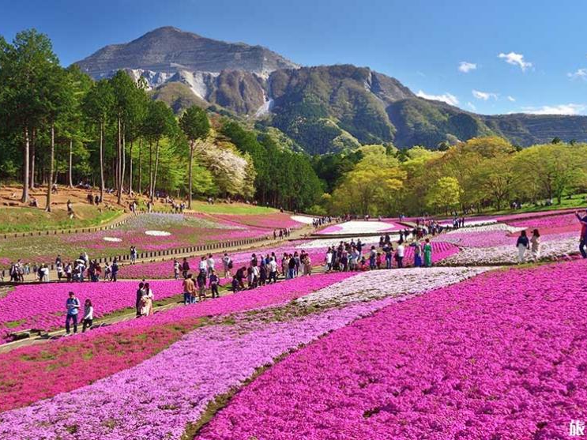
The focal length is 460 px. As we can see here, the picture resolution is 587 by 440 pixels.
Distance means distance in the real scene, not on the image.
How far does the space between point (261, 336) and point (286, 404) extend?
715 cm

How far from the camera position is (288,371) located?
13.5 meters

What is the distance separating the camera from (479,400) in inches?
395

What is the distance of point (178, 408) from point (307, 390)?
3369 millimetres

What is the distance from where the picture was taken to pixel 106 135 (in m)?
79.7

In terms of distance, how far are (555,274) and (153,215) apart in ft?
183

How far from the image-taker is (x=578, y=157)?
75.5 meters

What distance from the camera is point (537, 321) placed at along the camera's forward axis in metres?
14.1

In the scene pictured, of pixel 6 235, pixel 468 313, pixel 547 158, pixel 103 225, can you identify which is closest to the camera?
pixel 468 313

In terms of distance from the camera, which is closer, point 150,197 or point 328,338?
point 328,338

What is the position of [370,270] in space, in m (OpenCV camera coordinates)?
(5.35, 3.50, 31.84)

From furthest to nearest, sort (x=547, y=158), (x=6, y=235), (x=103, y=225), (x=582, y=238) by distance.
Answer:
(x=547, y=158) → (x=103, y=225) → (x=6, y=235) → (x=582, y=238)

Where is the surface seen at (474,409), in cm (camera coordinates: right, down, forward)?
(383, 401, 973)

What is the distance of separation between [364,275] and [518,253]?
9448mm

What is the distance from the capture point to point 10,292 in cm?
3033

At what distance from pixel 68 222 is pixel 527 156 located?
71.9 m

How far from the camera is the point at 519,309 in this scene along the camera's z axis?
15703mm

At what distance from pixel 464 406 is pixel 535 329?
16.8 feet

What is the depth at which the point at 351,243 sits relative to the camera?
35.4m

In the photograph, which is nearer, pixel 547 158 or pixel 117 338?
pixel 117 338

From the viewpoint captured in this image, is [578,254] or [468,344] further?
[578,254]

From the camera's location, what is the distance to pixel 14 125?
55.0 meters

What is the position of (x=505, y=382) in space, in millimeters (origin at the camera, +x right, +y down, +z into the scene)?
(4902, 3769, 10642)
